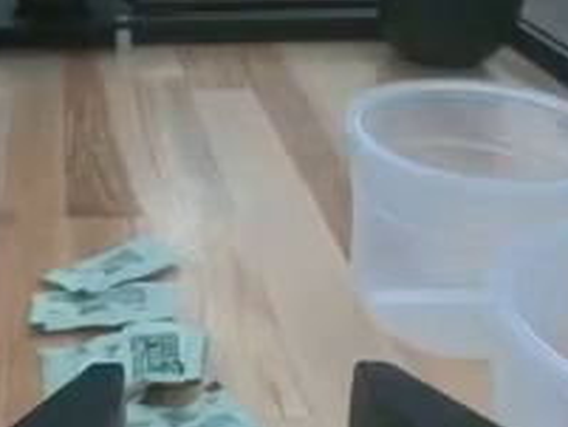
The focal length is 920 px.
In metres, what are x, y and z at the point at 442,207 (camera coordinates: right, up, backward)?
(0.056, 0.002, -0.347)

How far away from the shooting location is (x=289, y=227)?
48.1 centimetres

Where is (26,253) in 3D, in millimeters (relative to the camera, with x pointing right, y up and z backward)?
(-125, -19, -438)

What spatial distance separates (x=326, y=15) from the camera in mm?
769

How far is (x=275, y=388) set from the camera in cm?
36.3

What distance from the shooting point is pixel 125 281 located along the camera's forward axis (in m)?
0.41

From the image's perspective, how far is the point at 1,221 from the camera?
462 mm

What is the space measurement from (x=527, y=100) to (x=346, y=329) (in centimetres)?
12.4

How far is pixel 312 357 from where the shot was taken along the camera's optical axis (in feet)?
1.26

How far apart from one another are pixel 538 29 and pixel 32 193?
17.71 inches

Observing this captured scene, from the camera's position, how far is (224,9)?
0.77 metres

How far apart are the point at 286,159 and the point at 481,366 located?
21.0cm

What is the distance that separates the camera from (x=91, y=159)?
538 millimetres

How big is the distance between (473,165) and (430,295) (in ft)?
0.25

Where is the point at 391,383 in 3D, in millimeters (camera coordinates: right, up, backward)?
(11, -18, -102)

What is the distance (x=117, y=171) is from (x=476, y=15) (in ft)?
0.99

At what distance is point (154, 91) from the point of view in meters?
0.64

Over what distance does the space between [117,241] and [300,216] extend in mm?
100
